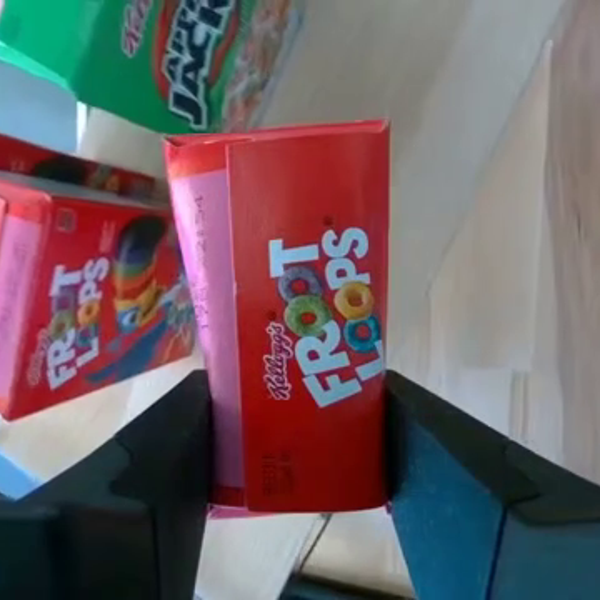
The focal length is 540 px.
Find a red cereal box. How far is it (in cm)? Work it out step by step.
Pixel: (279, 192)
Opposite edges: (276, 130), (302, 511)
Size in the image = √((302 − 276)² + (511 − 130)²) = 382 px
True size ≈ 6.4 cm
Distance from the camera = focal length × true size / size in the image = 540 × 6.4 / 382 = 9.0 cm
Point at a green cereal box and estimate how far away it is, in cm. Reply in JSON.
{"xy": [165, 60], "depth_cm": 17.4}
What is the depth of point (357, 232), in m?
0.088
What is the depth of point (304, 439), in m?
0.090
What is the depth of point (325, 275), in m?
0.088
